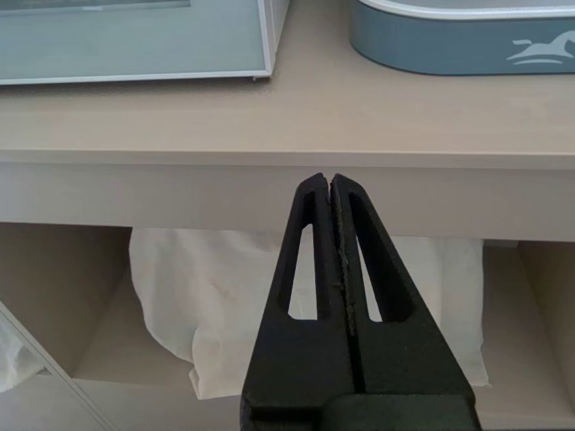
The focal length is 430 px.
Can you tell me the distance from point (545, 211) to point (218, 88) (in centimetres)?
31.5

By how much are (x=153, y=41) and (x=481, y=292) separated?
551mm

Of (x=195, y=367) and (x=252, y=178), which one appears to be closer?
(x=252, y=178)

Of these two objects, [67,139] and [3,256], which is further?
[3,256]

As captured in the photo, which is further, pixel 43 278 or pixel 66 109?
pixel 43 278

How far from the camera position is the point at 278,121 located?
37.7 cm

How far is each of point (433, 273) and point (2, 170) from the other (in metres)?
0.490

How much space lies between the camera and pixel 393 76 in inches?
16.51

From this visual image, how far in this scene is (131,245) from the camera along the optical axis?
61.4 cm

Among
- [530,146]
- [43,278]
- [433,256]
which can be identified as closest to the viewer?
[530,146]

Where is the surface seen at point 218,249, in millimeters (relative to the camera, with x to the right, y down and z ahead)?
(-95, 46, 602)

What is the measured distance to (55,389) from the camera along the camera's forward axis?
2.608ft

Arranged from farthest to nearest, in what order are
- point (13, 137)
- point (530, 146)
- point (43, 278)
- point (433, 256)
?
1. point (43, 278)
2. point (433, 256)
3. point (13, 137)
4. point (530, 146)

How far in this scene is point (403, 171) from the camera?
1.129 ft

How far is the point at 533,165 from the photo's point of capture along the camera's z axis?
0.326m

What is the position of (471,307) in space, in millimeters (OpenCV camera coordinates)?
(274, 136, 645)

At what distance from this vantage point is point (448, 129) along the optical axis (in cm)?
35.1

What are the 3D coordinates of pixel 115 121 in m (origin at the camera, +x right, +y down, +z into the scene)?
(-0.154, -0.085, 0.393)

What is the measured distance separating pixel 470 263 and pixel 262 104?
38.0 centimetres

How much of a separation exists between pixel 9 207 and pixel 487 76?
19.12 inches

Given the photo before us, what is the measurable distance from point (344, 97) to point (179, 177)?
0.164 m

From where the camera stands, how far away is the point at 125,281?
2.901 ft

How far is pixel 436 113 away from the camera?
0.367 m
